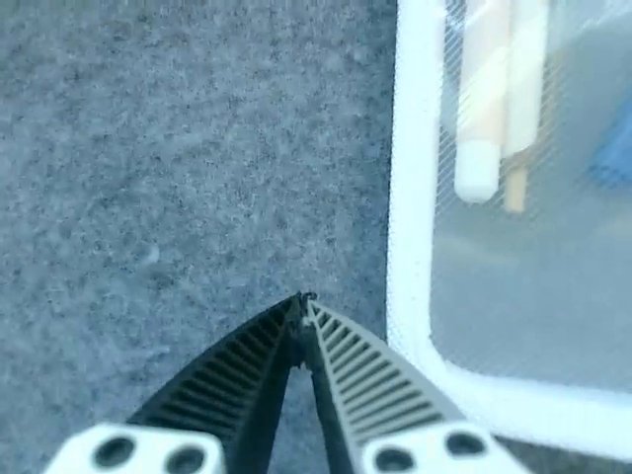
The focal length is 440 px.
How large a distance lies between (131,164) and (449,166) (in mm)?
112

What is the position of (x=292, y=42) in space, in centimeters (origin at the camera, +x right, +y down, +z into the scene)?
(-0.8, -6.8, 15.5)

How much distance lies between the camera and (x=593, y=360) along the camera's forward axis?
121 millimetres

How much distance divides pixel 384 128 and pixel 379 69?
20 mm

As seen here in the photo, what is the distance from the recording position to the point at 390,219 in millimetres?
138

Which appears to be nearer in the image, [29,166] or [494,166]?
[494,166]

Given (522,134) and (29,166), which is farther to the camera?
(29,166)

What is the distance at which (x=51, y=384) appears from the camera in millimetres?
164

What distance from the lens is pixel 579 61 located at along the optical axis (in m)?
0.131

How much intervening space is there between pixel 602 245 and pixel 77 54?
196 mm

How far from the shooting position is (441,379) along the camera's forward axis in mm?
128

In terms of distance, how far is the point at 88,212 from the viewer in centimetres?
16.7

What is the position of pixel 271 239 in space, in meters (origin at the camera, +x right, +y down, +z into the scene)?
(-0.015, 0.000, 0.147)

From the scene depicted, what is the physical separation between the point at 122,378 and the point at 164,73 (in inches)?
4.36

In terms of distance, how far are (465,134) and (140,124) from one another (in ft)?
0.377

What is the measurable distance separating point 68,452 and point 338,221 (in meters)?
0.093

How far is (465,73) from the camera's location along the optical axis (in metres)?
0.139

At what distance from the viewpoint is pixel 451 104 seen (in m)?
0.139

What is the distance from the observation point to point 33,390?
0.166 metres

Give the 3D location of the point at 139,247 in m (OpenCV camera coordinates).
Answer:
(-0.063, 0.003, 0.160)

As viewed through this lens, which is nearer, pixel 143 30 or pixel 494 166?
pixel 494 166
